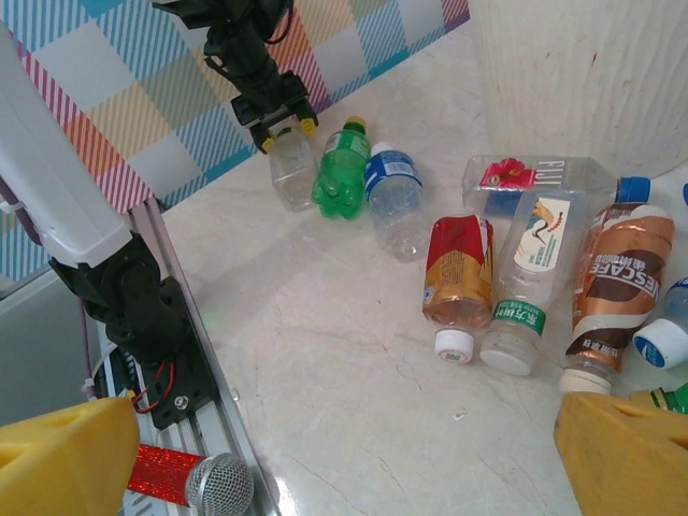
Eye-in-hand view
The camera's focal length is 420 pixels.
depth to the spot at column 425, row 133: 58 cm.
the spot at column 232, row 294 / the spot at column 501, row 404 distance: 32 cm.
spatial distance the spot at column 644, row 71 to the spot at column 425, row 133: 28 cm.
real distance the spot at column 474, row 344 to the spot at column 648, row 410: 30 cm.
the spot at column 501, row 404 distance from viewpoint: 34 cm.
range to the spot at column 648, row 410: 8 cm.
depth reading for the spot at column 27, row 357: 56 cm.
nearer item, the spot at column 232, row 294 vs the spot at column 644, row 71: The spot at column 644, row 71.
